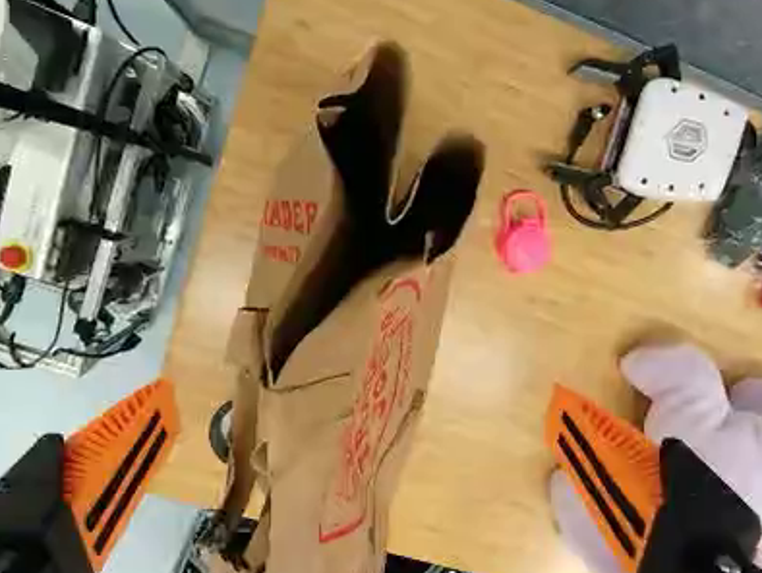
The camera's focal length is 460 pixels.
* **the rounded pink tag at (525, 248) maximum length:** 84 mm.
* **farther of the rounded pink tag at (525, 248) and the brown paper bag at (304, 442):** The rounded pink tag.
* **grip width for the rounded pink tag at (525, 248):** 46 mm.
